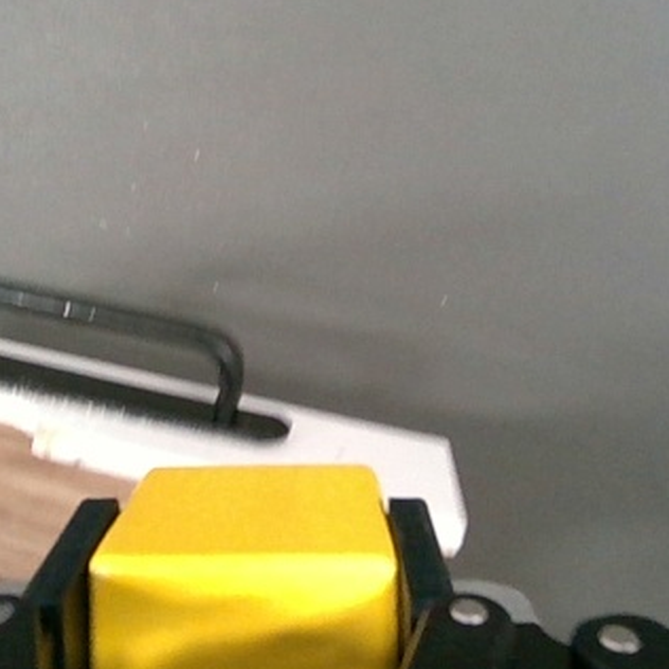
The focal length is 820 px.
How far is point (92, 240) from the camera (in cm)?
44.8
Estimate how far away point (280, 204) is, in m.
0.435
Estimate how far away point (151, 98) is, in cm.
43.5
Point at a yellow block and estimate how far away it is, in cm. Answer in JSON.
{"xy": [244, 583], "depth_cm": 12.3}
